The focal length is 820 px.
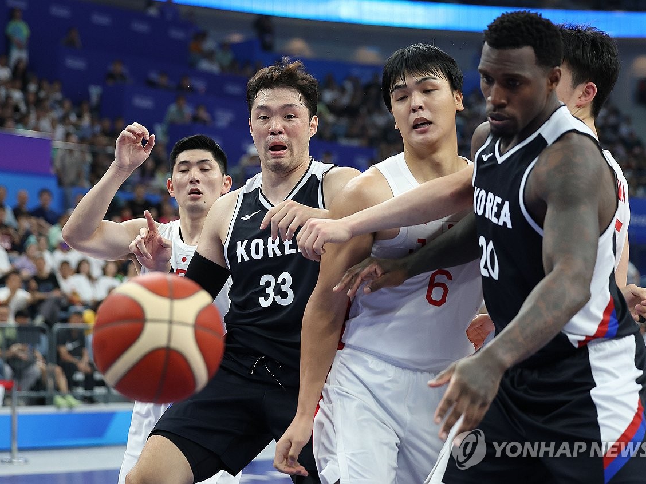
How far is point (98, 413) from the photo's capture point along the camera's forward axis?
33.8 ft

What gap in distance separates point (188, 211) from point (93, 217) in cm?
68

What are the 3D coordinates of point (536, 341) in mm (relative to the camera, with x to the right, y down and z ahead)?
(604, 281, 2320)

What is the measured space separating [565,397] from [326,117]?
64.8 ft

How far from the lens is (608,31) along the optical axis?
2801 cm

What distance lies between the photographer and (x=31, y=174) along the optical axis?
1383 centimetres

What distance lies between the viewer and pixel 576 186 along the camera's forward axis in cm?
247

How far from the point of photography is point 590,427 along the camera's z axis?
8.75ft

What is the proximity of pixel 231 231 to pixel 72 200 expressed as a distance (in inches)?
414

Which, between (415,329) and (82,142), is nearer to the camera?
(415,329)

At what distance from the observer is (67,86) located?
18144mm

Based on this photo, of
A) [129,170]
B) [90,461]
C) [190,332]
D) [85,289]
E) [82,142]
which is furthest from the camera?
[82,142]

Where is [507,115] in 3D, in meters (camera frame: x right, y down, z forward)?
(0.61, -0.42, 2.70)

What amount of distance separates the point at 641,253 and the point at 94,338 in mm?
20986

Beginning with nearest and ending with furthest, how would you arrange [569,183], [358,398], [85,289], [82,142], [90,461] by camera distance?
[569,183] → [358,398] → [90,461] → [85,289] → [82,142]

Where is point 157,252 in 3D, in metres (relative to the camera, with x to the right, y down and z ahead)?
(-0.97, 0.06, 4.81)

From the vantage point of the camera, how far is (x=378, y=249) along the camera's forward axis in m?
3.83

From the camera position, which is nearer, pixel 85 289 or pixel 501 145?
pixel 501 145

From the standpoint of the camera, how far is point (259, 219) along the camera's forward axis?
427cm

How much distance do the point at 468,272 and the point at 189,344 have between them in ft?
4.67

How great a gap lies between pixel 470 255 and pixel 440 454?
3.05 feet

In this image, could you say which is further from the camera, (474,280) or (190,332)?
(474,280)

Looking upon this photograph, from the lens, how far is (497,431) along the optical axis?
9.39 ft
